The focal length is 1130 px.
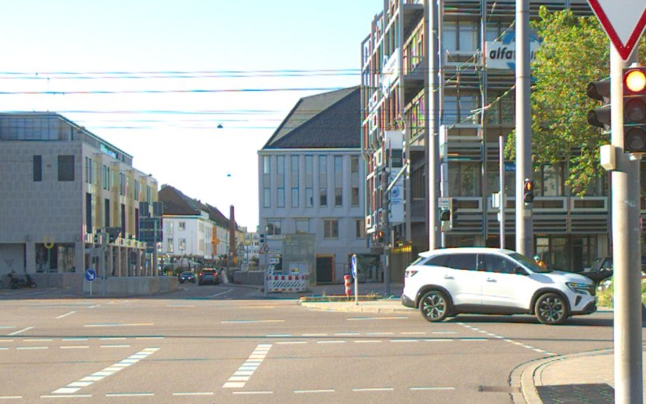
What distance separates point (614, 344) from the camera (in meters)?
19.9

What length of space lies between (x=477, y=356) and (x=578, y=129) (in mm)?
42679

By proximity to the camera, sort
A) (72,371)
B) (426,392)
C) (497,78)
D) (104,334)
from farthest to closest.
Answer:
(497,78)
(104,334)
(72,371)
(426,392)

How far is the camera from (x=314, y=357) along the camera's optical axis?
58.3 ft

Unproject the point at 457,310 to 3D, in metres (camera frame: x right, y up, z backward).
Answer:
(3.08, -2.37, -25.86)

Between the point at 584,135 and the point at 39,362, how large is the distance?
147 ft

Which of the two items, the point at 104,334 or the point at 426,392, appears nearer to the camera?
the point at 426,392

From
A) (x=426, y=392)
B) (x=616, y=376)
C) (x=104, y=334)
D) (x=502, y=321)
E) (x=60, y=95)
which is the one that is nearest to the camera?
(x=426, y=392)

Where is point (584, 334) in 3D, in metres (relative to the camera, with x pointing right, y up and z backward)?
(5.26, -2.52, -22.50)

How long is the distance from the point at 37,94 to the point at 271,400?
88.0ft

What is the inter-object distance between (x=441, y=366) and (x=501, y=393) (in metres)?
3.09

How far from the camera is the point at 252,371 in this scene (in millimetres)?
15306

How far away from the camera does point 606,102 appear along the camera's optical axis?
59.1 metres

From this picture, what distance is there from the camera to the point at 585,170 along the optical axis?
61.9 metres

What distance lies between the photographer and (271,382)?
45.8ft

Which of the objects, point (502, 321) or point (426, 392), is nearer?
point (426, 392)

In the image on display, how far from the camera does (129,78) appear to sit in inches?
1346

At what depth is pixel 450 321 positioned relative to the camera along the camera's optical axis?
2549cm

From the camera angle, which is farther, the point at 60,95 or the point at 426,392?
the point at 60,95

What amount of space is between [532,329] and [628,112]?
34487mm

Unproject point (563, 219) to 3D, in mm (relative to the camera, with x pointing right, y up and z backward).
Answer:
(14280, -967, -66844)

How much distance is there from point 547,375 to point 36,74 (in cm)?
2308

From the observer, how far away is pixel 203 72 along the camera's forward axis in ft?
111
